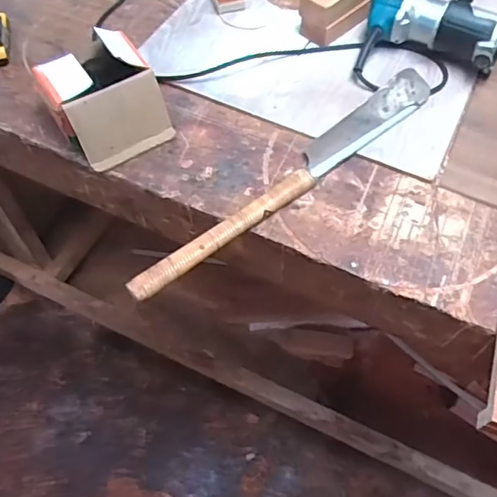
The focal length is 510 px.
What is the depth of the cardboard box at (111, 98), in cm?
65.4
